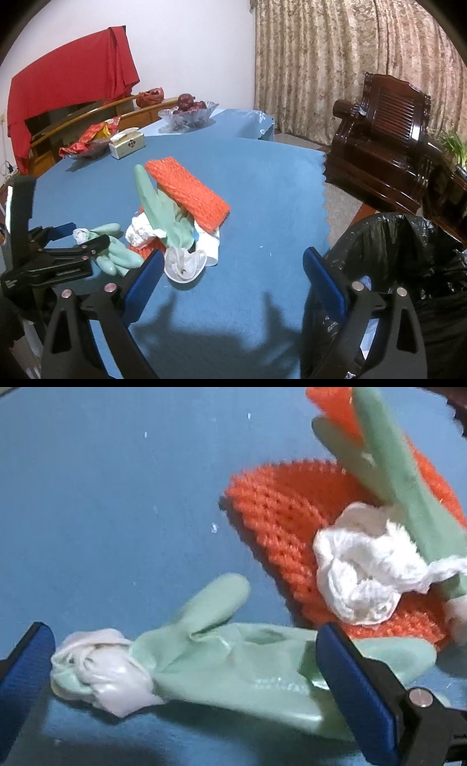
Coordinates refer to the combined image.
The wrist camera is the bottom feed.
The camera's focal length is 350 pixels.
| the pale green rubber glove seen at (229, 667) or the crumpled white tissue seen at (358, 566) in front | pale green rubber glove |
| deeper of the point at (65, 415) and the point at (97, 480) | point at (65, 415) |
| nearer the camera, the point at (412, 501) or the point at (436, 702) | point at (436, 702) |
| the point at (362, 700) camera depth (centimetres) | 8.5 |
